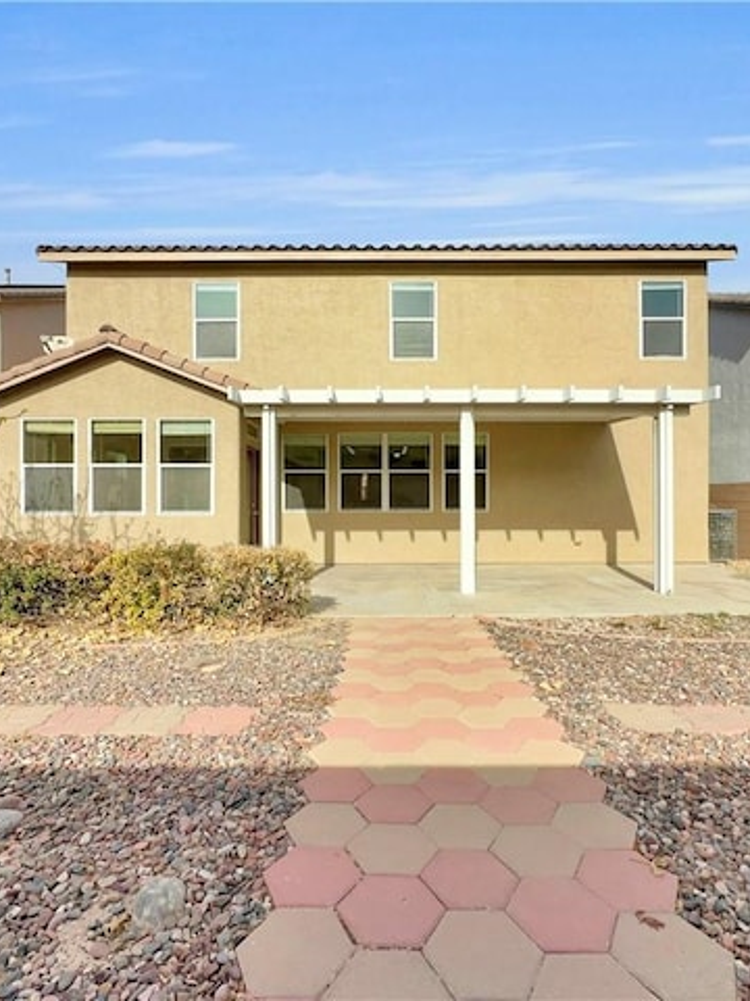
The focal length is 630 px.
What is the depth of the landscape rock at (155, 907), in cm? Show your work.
Endpoints: (130, 905), (186, 904)
Physical span: about 22.3 cm
Span in pixels = sqrt((186 - 130)^2 + (905 - 904)^2) = 56 px
Distance = focal length * physical span / span in pixels = 630 * 22.3 / 56 = 250.9 cm
